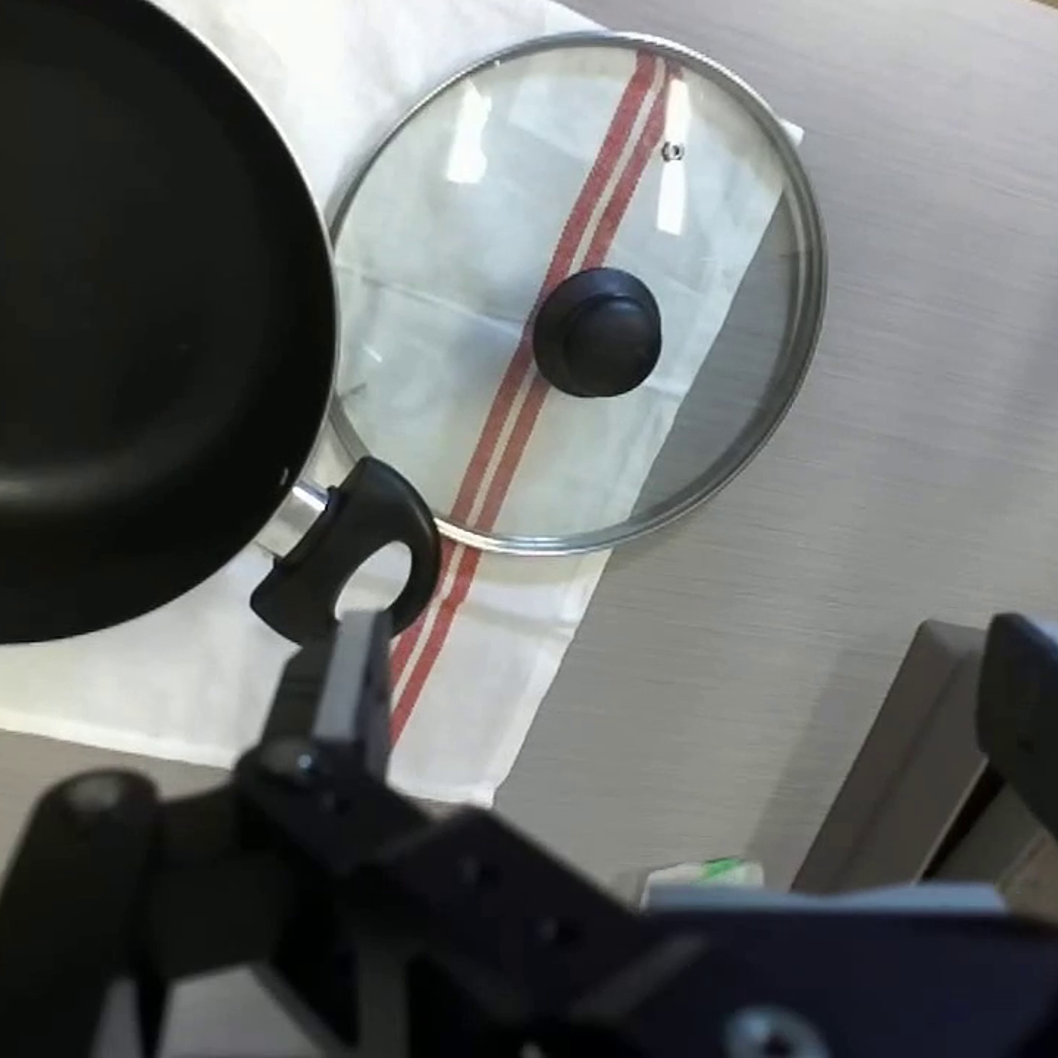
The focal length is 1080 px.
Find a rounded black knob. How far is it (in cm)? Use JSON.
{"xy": [597, 318], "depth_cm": 46.1}
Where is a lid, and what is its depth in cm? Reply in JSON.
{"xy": [576, 229], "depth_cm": 49.2}
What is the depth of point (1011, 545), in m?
0.616
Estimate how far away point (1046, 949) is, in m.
0.092
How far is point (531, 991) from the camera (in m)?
0.079
